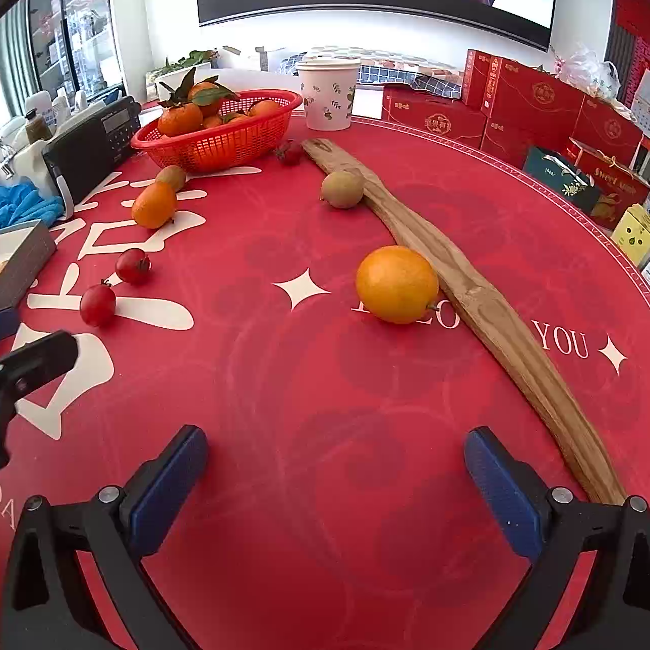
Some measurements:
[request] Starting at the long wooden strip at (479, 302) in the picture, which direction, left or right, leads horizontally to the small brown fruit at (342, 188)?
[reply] left
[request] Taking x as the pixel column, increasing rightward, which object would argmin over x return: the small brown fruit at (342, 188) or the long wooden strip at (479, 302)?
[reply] the small brown fruit
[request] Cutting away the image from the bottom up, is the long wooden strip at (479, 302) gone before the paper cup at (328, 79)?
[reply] yes
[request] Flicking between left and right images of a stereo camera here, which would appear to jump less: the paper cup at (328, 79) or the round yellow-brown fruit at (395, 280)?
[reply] the paper cup
